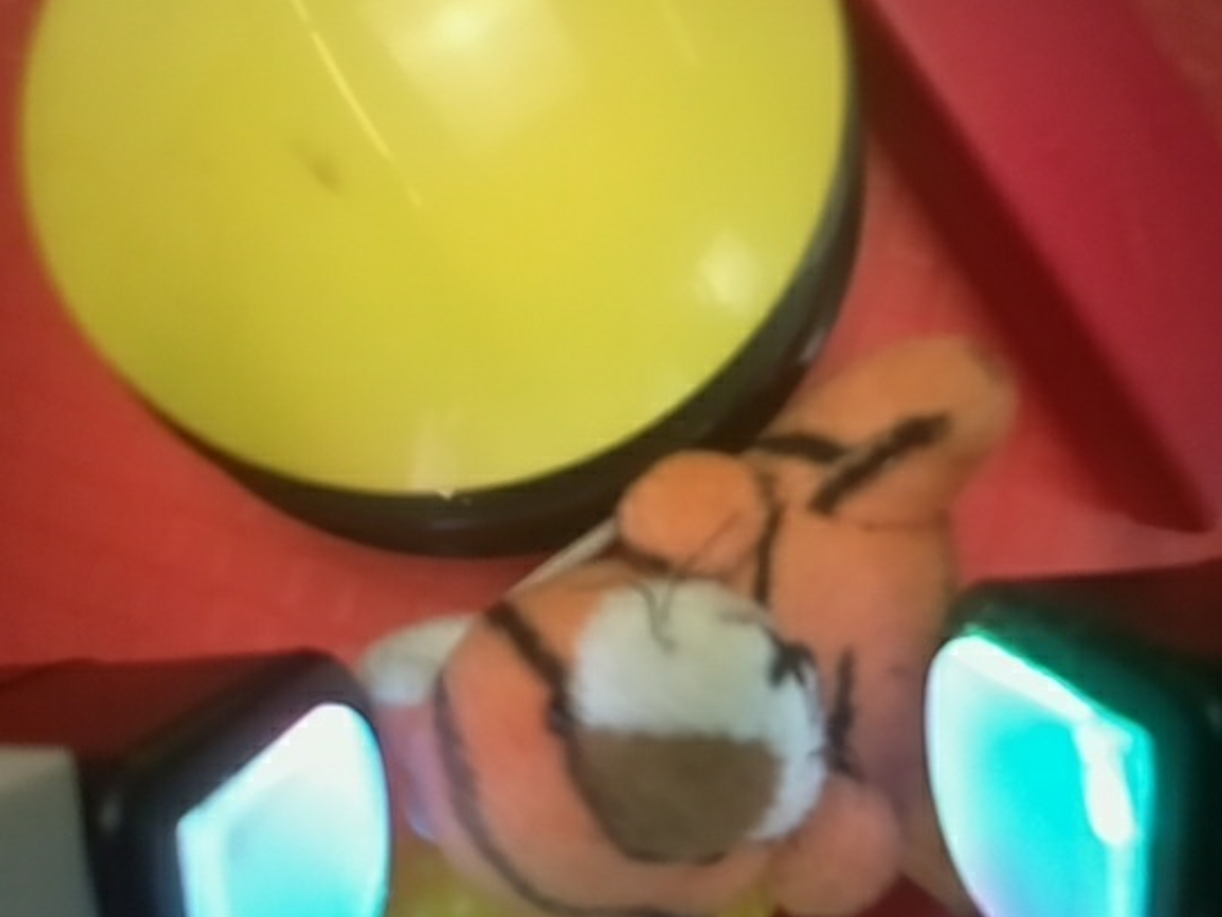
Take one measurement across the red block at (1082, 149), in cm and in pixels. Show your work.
Real size ≈ 3.2 cm
Endpoints: (943, 241), (1183, 83)
Size in pixels = √((1183 − 943)² + (241 − 83)²) = 287 px
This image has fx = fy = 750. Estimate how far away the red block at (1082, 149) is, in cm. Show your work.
Depth = focal length × real size ÷ size in pixels = 750 × 3.2 ÷ 287 = 8.4 cm
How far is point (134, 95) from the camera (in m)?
0.057
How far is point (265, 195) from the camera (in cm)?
5.8
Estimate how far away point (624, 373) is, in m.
0.058
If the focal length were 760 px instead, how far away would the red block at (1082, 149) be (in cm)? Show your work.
Depth = focal length × real size ÷ size in pixels = 760 × 3.2 ÷ 287 = 8.5 cm
